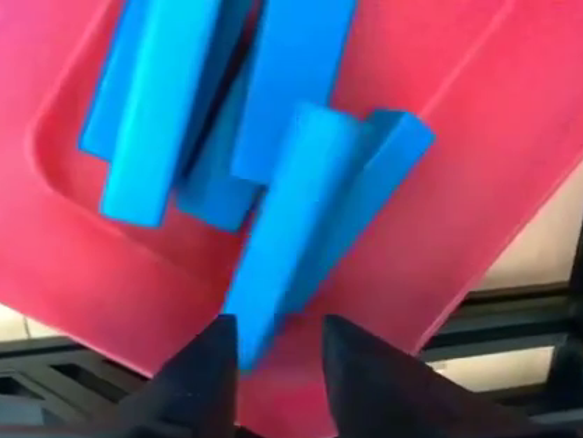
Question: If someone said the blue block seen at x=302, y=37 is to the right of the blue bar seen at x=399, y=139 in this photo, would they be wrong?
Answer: yes

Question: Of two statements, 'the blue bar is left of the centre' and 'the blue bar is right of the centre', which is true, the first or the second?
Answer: the second

